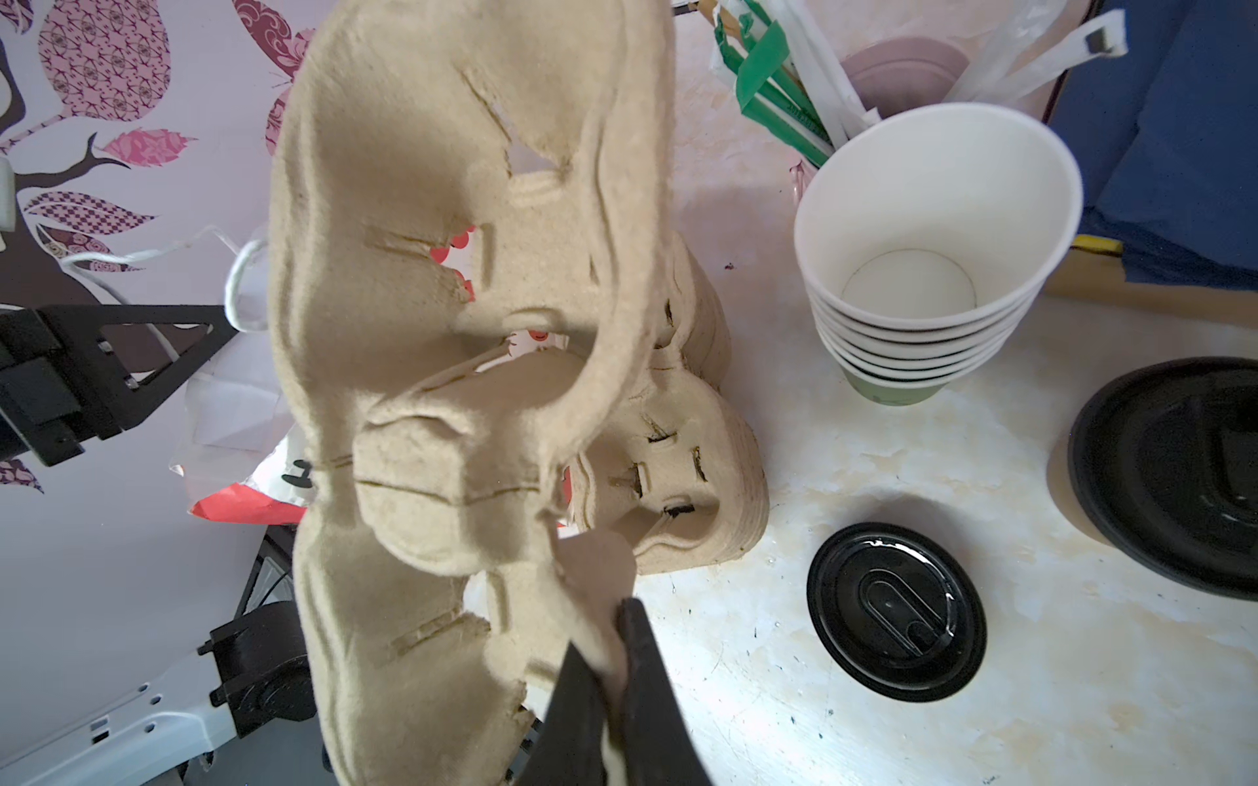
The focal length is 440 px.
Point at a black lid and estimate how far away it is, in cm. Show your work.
Location: (893, 598)
Edge pixels: (842, 666), (951, 557)
Span in the image = sqrt((951 - 842)^2 + (666 - 557)^2) = 154 px
Physical span: about 9.0 cm
Distance = focal length * physical span / span in the image = 440 * 9.0 / 154 = 25.7 cm
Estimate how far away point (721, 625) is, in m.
0.337
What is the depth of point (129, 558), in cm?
56.0
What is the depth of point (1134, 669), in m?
0.236
